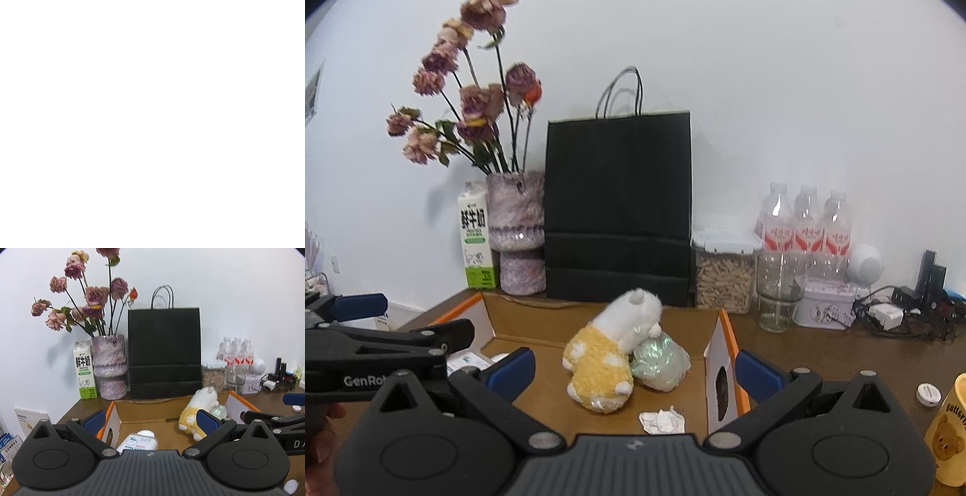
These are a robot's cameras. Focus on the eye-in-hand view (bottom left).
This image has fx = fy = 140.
whether the surface at (205, 420) is farther from the viewer than the white bottle at pixel (137, 443) Answer: Nope.
How far does the surface at (251, 314) lie from the point of view of this shot (millimeters)? No need to be exact. Answer: 532 millimetres.
Give the depth of the surface at (44, 422) relative to the camera. Measure in millimeters. No need to be exact. Answer: 77 millimetres.
Going by depth from the camera, is the surface at (186, 458) the nearer one relative to the surface at (199, 396)? Answer: Yep.
What is the distance between the camera and the surface at (163, 269) (millimeters)? No need to be exact. Answer: 493 millimetres.
Find out if the surface at (234, 412) is farther than 180 millimetres from the camera Answer: Yep.
